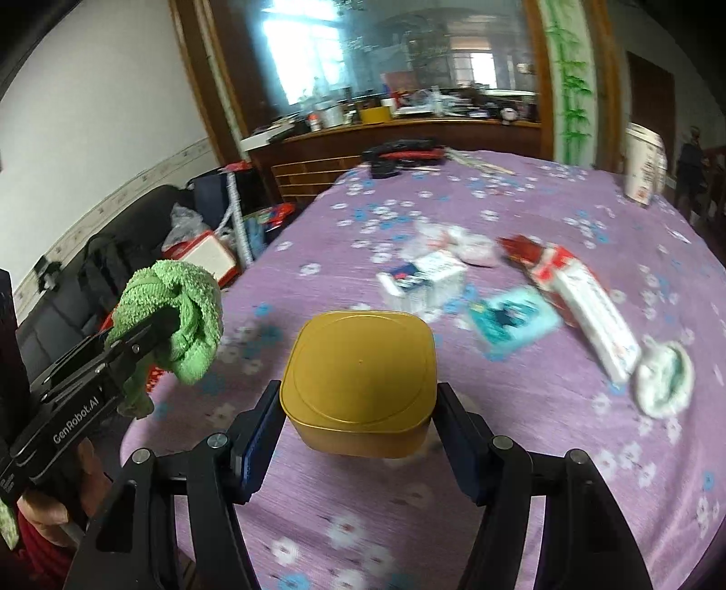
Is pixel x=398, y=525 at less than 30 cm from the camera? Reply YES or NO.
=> YES
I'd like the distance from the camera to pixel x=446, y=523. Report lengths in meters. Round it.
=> 0.13 m
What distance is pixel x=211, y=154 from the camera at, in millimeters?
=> 1336 mm
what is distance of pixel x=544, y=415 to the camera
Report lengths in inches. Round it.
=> 6 in
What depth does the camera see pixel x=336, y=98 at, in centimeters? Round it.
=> 87 cm
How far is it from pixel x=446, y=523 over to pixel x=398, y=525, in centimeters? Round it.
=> 3 cm
